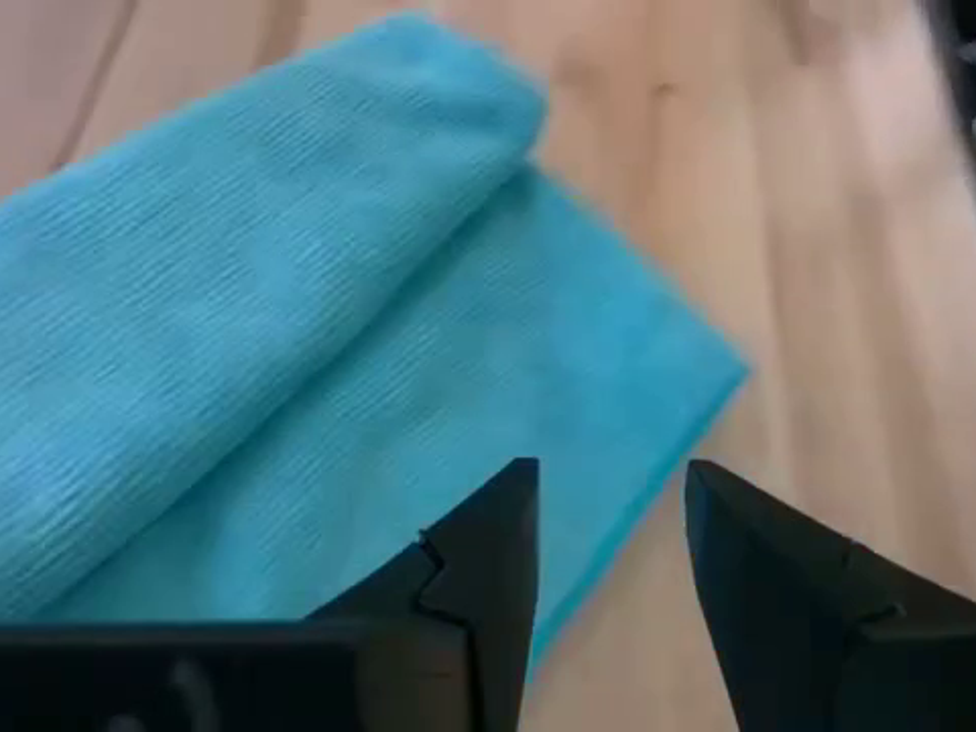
Fingertips to the turquoise towel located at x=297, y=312: how far? No need to be exact. -> 9 cm.
